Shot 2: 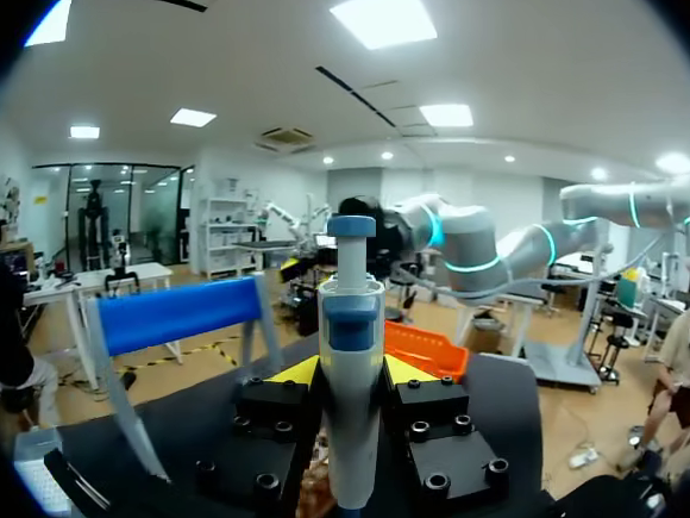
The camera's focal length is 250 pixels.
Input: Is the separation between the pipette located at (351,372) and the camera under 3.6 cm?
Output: No
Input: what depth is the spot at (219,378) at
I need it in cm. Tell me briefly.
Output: Roughly 49 cm from the viewpoint.
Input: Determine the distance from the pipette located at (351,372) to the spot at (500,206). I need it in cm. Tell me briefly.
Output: About 537 cm, straight-line.
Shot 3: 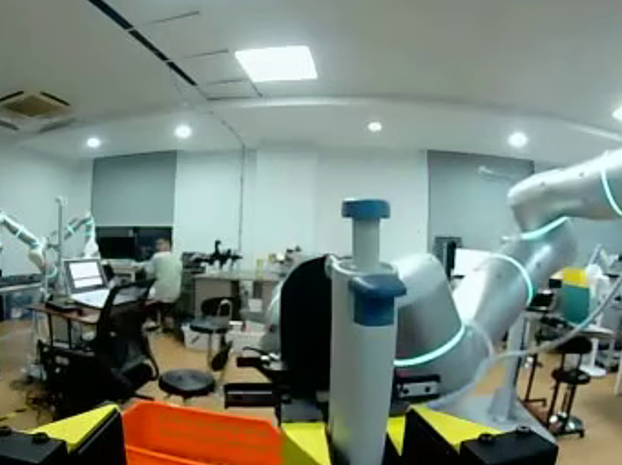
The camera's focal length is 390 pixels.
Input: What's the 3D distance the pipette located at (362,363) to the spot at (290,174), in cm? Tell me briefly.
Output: Straight line: 515 cm.
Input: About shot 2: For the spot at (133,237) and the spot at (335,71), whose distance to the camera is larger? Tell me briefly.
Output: The spot at (133,237), I'd say.
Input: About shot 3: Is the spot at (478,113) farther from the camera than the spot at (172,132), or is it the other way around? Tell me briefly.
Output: The spot at (172,132) sits farther back.
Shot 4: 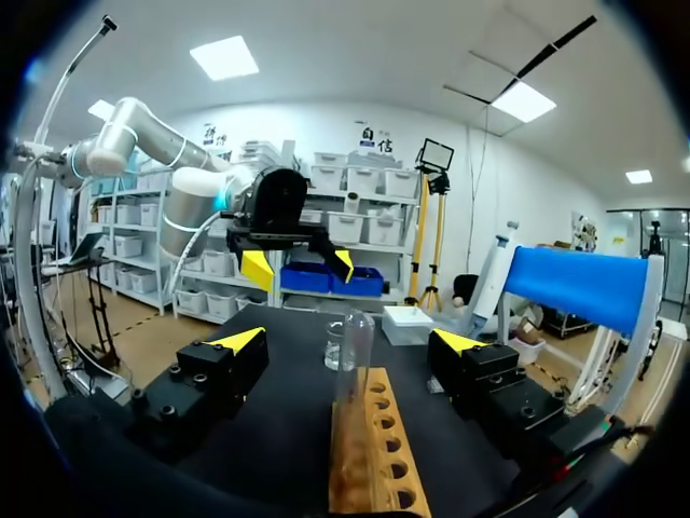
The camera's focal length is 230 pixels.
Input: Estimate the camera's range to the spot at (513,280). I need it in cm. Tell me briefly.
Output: The spot at (513,280) sits about 25 cm away.
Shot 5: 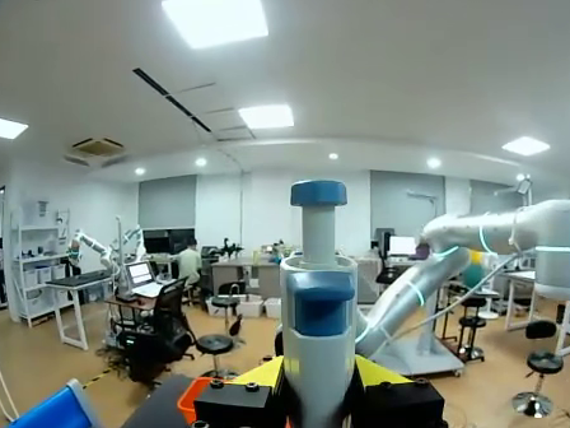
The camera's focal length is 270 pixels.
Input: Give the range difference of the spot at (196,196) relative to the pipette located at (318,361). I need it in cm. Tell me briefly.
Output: Looks like 565 cm.
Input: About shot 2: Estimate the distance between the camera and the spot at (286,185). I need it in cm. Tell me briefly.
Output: The spot at (286,185) sits about 564 cm away.
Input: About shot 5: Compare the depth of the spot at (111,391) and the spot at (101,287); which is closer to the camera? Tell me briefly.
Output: The nearer one is the spot at (111,391).
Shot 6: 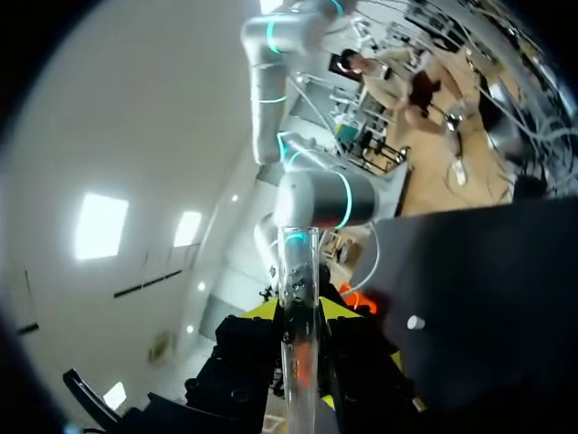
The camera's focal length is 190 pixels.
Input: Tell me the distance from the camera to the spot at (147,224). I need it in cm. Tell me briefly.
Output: Depth: 190 cm.
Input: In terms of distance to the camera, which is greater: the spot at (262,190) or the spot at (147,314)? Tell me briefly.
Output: The spot at (262,190) lies farther out.
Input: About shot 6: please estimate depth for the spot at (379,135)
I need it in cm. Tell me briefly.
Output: 366 cm.
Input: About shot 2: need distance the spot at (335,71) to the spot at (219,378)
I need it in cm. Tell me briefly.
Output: Close to 256 cm.
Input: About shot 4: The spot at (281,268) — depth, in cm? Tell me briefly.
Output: 183 cm, roughly.
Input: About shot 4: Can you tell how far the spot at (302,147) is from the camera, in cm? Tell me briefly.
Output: Maybe 230 cm.
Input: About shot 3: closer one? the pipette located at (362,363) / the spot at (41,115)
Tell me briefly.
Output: The pipette located at (362,363) is closer to the camera.
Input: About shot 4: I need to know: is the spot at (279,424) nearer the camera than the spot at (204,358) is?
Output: No
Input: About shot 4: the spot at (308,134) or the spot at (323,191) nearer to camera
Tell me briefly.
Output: That would be the spot at (323,191).
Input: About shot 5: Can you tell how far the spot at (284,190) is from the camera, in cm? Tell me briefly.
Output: It's about 538 cm away.
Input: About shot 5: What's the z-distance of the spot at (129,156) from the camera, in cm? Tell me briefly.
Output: Estimated at 398 cm.
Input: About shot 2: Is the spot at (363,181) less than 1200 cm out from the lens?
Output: Yes
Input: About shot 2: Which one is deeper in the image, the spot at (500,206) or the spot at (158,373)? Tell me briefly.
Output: The more distant is the spot at (500,206).
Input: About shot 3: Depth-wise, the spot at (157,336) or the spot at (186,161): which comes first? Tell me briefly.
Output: I'd say the spot at (157,336).
